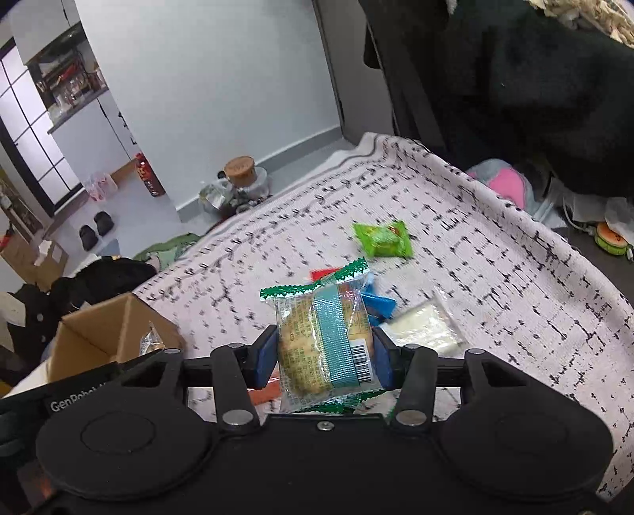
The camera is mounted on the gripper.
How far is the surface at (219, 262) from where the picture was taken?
37.1 centimeters.
